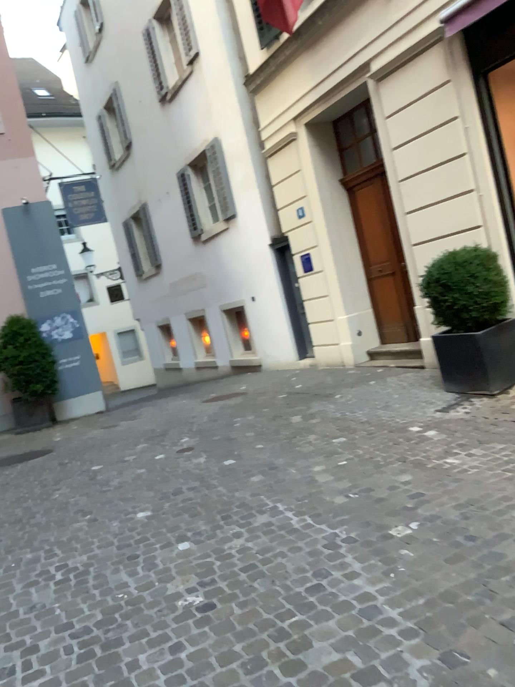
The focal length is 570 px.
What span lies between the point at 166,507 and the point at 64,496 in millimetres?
1219

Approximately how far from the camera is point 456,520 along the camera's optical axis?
9.82 ft

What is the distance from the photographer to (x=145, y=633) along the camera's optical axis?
2420mm

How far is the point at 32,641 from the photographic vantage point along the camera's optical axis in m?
2.49

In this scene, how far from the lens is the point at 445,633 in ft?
6.86

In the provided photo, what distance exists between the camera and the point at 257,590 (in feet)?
8.50

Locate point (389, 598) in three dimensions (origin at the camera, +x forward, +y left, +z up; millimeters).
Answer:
(2361, -545, -1077)

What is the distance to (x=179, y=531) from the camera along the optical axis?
3.43 metres

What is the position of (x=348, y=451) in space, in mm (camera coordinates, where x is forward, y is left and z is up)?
(4539, -730, -906)

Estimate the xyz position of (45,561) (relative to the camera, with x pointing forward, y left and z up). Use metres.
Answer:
(3.35, 1.23, -1.31)

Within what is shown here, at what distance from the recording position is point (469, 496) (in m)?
3.27

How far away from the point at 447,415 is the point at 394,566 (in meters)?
2.59

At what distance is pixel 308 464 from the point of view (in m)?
4.38

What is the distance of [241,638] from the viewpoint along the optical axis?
225cm

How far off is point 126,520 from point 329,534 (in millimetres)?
1452
